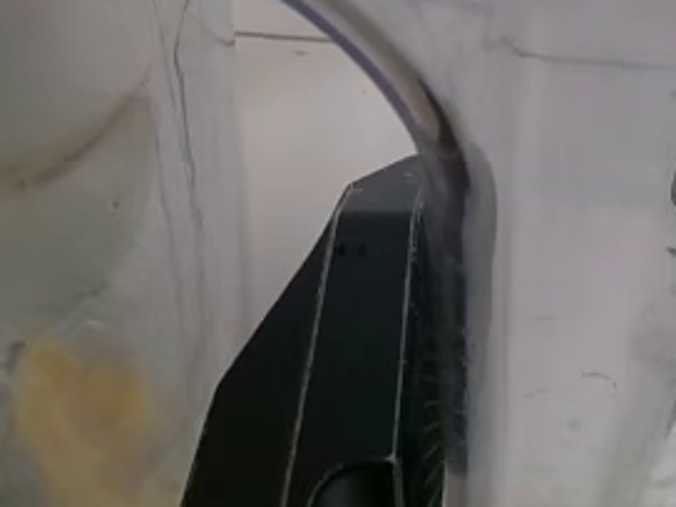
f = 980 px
the point at (222,406) distance from viewpoint (centimetres)	6.5
the point at (306,423) distance from lens (centimetres)	6.3
the point at (349,232) camera range (centimetres)	7.4
lens-to-point at (401,495) distance (centimetres)	6.3
estimated depth of the point at (393,371) (centimetres)	6.5
the point at (401,495) distance from the point at (306,423) (centimetres)	0.7
